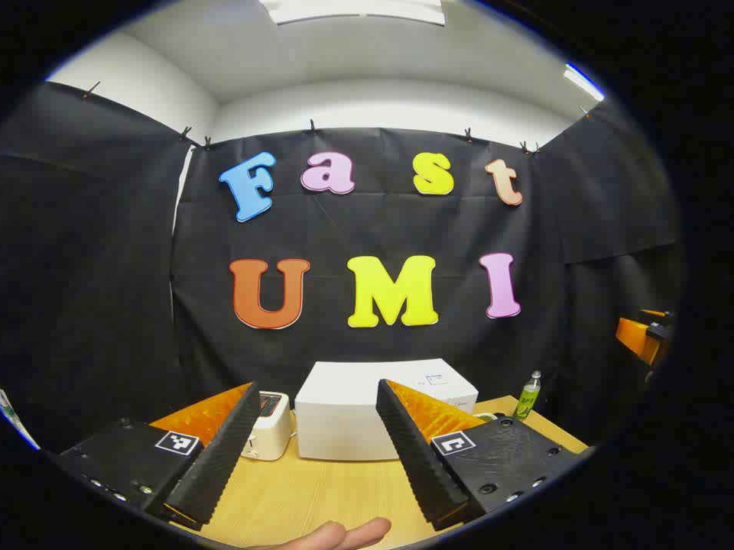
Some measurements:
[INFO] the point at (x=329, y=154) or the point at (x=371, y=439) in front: The point at (x=371, y=439).
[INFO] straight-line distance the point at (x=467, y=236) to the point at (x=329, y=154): 69 centimetres.
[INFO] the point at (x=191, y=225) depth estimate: 81 centimetres.
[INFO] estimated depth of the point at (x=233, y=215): 86 centimetres.
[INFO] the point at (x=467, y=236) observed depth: 90 centimetres.
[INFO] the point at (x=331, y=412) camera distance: 41 centimetres.
